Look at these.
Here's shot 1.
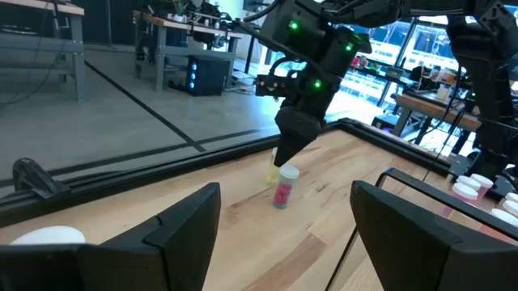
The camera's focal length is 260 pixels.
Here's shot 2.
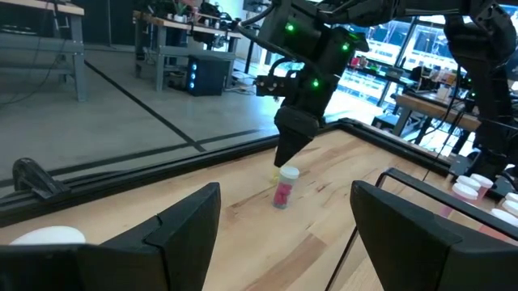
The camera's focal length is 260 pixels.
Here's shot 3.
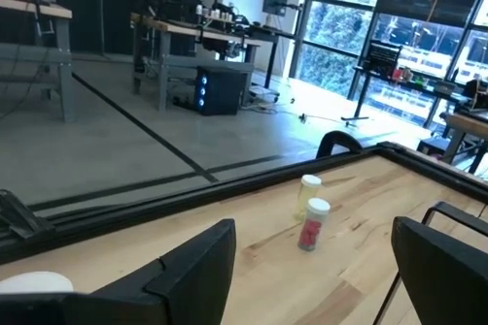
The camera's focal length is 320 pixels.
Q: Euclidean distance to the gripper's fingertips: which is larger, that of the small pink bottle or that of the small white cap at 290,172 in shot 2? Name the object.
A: the small pink bottle
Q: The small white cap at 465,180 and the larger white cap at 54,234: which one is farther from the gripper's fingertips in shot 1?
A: the small white cap
